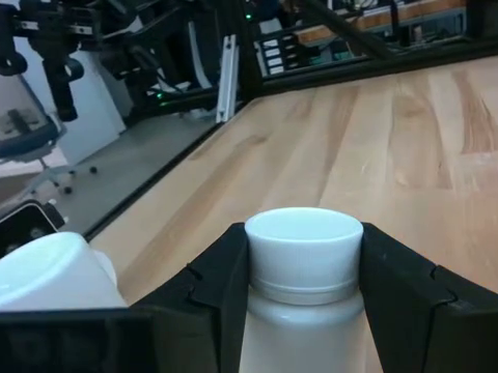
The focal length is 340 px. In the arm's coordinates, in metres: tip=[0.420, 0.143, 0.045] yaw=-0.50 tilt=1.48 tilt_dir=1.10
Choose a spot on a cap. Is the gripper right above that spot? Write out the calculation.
Cap: at (303, 244)
Spot straight below the gripper: (308, 243)
Gap right in the image: about 0.000 m
Gap up in the image: about -0.017 m
Image right, in the arm's axes = (cos(yaw), sin(yaw)) = (cos(-0.50), sin(-0.50)) = (0.878, -0.479)
Image up, in the arm's axes = (-sin(yaw), cos(yaw)) = (0.479, 0.878)
Move = gap right * image right + gap up * image up = 0.000 * (0.878, -0.479) + (-0.017) * (0.479, 0.878) = (-0.008, -0.015) m
New position = tip + move = (0.420, 0.143) + (-0.008, -0.015) = (0.412, 0.128) m
Length of the move = sqrt((-0.008)^2 + (-0.015)^2) = 0.017 m
Lined up (within 0.02 m)? 0.017 < 0.02, so yes
